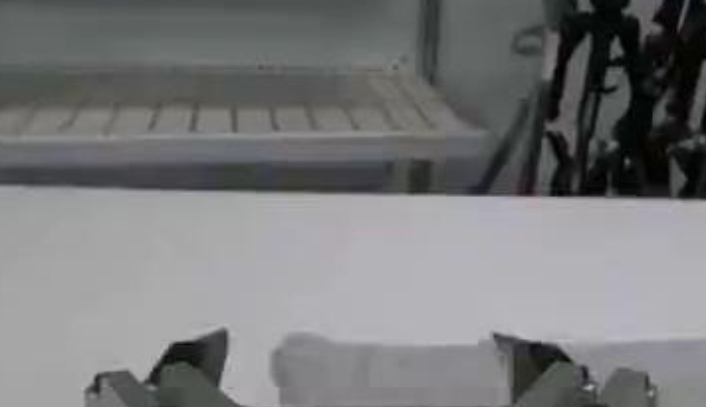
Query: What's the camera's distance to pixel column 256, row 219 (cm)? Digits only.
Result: 51.8
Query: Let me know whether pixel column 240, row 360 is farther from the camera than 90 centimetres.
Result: No
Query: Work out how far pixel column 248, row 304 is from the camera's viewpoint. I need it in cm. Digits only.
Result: 41.6
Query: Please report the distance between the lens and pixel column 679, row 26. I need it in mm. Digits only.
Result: 964
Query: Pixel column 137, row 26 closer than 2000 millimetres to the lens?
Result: Yes
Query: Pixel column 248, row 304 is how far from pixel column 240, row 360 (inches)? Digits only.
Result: 2.1
